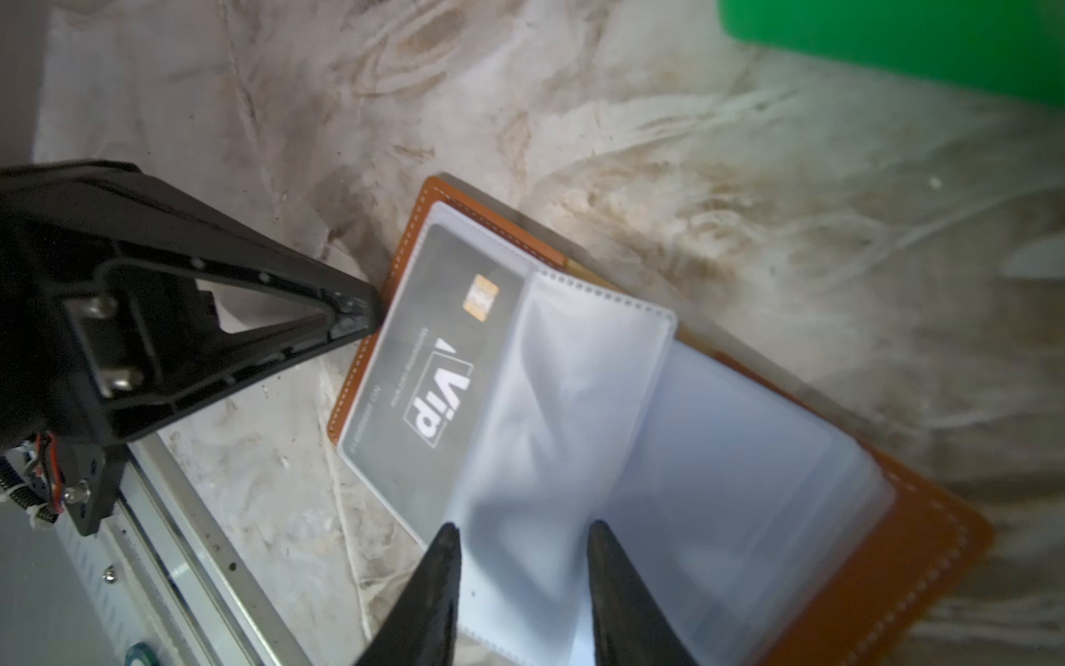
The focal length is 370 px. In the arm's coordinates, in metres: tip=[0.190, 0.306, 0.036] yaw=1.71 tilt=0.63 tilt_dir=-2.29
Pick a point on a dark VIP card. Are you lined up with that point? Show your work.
Dark VIP card: pixel (416, 410)
Spot straight below the gripper: (534, 535)
Error right in the image ≈ -0.045 m
Error up in the image ≈ 0.026 m
Image right, in the arm's axes = (cos(yaw), sin(yaw)) = (cos(1.71), sin(1.71)) = (-0.139, 0.990)
Image up, in the arm's axes = (-sin(yaw), cos(yaw)) = (-0.990, -0.139)
Move = error right × image right + error up × image up = -0.045 × (-0.139, 0.990) + 0.026 × (-0.990, -0.139) = (-0.019, -0.048) m
Target = tip + move = (0.190, 0.306) + (-0.019, -0.048) = (0.171, 0.258) m
Distance to move = √((-0.019)² + (-0.048)²) = 0.052 m
Lined up (within 0.02 m)? 0.052 ≥ 0.02, so no
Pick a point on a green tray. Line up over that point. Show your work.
Green tray: pixel (959, 29)
Spot straight below the gripper: (534, 535)
Error right in the image ≈ 0.086 m
Error up in the image ≈ 0.107 m
Image right, in the arm's axes = (cos(yaw), sin(yaw)) = (cos(1.71), sin(1.71)) = (-0.139, 0.990)
Image up, in the arm's axes = (-sin(yaw), cos(yaw)) = (-0.990, -0.139)
Move = error right × image right + error up × image up = 0.086 × (-0.139, 0.990) + 0.107 × (-0.990, -0.139) = (-0.118, 0.070) m
Target = tip + move = (0.190, 0.306) + (-0.118, 0.070) = (0.072, 0.376) m
Distance to move = √((-0.118)² + 0.070²) = 0.137 m
Lined up to begin with (within 0.02 m)? 0.137 ≥ 0.02, so no
